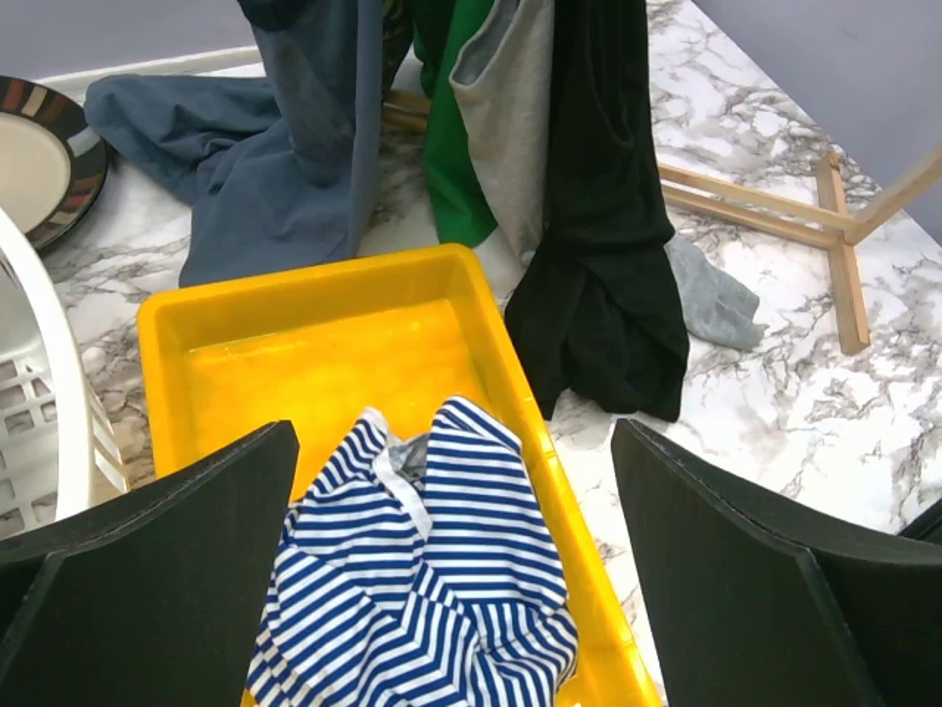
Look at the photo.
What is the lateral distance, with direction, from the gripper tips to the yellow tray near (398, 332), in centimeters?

5.8 to the left

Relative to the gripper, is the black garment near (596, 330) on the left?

no

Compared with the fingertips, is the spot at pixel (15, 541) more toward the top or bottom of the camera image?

bottom

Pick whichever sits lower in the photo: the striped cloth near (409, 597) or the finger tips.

the striped cloth near (409, 597)

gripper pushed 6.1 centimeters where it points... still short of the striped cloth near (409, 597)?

no

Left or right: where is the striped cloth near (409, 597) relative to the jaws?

left

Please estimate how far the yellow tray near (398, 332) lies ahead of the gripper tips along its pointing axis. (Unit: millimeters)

247

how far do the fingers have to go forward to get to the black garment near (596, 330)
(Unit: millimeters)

230

